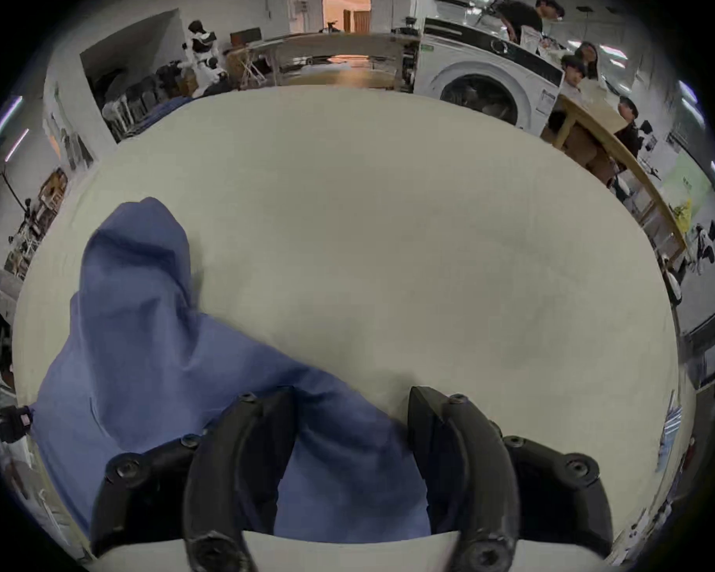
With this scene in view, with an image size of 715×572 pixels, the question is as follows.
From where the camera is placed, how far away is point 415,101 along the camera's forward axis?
352mm

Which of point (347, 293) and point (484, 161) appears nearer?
point (347, 293)

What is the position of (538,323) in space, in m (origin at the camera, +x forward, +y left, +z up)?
(0.129, -0.135, -0.026)

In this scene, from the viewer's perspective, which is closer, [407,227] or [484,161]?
[407,227]

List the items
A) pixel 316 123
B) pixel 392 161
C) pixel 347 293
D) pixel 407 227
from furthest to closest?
pixel 316 123 → pixel 392 161 → pixel 407 227 → pixel 347 293

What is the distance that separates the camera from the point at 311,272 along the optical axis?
5.52 inches

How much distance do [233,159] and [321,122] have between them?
139mm

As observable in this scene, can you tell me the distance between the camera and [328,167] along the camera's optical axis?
0.198m

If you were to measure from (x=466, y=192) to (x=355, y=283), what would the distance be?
15.1 centimetres

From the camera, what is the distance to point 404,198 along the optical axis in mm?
179

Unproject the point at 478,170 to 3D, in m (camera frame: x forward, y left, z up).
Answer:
(0.216, -0.144, 0.137)

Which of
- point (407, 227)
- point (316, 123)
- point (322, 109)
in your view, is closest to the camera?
point (407, 227)

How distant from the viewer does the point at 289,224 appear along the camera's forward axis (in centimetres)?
15.9

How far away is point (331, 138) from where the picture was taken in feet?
0.762

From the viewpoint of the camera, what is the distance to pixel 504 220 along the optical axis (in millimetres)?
176

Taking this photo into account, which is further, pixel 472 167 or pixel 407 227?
pixel 472 167

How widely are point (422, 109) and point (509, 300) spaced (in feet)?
1.285

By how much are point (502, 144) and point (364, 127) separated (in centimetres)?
24.4

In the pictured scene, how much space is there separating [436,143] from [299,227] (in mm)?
223

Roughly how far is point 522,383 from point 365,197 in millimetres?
183

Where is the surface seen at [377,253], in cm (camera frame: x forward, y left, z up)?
(14.9, -1.4, 2.2)

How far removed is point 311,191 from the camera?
0.586 feet

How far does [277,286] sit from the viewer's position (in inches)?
5.37
